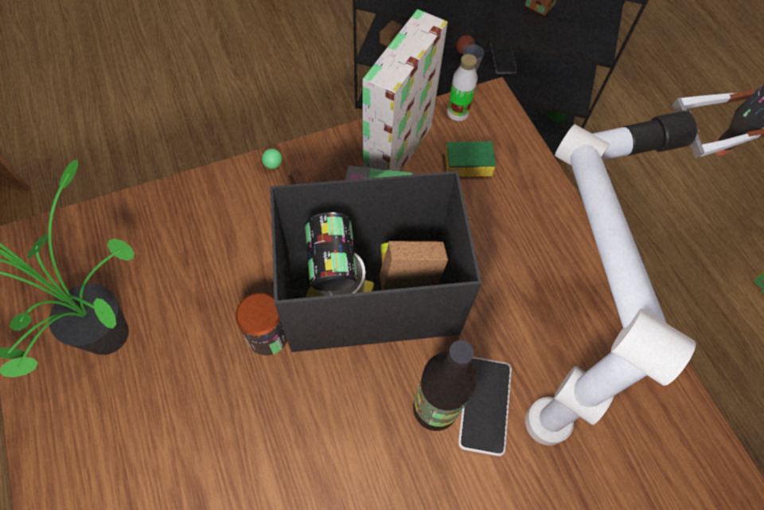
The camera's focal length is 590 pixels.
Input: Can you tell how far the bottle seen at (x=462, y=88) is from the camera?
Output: 119.3 cm
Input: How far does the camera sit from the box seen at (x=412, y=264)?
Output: 94.4 cm
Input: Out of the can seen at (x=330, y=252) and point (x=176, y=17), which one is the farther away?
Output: Point (x=176, y=17)
